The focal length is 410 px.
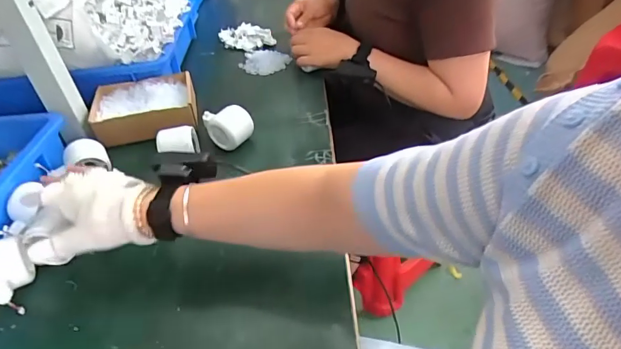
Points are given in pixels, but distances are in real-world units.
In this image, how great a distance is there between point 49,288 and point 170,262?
0.485ft

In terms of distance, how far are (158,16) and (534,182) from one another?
0.81m

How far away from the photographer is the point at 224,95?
788 millimetres

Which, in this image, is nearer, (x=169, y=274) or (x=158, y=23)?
(x=169, y=274)

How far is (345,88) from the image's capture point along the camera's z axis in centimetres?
82.1

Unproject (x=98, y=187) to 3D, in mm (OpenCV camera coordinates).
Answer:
(-242, 15, 466)

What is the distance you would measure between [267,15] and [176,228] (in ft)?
3.80

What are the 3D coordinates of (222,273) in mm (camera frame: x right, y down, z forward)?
(-105, 118, 488)

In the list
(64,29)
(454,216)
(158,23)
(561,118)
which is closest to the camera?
(561,118)

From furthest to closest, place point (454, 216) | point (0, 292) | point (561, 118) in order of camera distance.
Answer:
point (0, 292) → point (454, 216) → point (561, 118)

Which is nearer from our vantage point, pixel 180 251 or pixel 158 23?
pixel 180 251

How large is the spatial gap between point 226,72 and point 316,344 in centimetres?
64.8

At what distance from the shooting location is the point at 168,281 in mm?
487

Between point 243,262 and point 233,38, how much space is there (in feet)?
2.32

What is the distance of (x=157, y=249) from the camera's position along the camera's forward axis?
49.4 centimetres

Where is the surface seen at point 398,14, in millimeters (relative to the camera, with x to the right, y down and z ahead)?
(151, -273, 698)

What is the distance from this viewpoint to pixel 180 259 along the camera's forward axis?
488 millimetres

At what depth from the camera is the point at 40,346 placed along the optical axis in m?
0.43

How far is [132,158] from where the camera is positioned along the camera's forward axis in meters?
0.68

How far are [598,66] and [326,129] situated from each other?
1403 millimetres

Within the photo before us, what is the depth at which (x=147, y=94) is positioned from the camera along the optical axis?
0.75m

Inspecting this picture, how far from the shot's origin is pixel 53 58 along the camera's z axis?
2.061ft

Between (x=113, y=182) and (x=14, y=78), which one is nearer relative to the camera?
(x=113, y=182)
